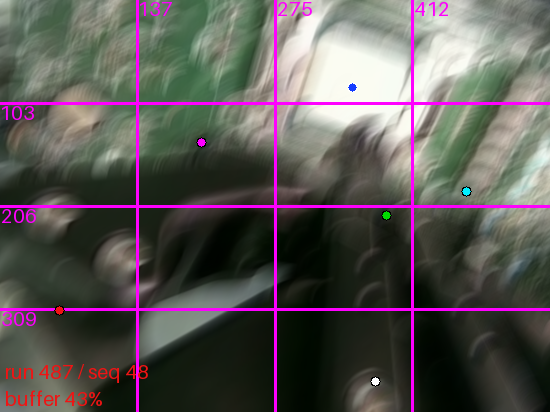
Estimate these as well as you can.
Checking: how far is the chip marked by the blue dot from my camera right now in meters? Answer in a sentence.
The distance from the camera to the chip marked by the blue dot comes out to 0.202 metres.
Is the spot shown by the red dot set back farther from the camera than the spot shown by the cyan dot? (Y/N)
N
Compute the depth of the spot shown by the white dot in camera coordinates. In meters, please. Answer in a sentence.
Relative to the camera, the spot shown by the white dot sits at a depth of 0.067 metres.
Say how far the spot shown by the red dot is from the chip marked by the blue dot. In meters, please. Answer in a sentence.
The spot shown by the red dot and the chip marked by the blue dot sit about 0.159 metres from each other.
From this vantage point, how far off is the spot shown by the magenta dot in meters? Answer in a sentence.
Looking through the camera, the spot shown by the magenta dot is about 0.224 metres away.
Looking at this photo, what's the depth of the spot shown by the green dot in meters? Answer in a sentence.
Along the camera's viewing axis, the spot shown by the green dot is 0.124 metres out.
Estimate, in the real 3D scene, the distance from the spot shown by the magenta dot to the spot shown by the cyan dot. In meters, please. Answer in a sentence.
The estimated distance from the spot shown by the cyan dot to the spot shown by the magenta dot is 0.130 metres.
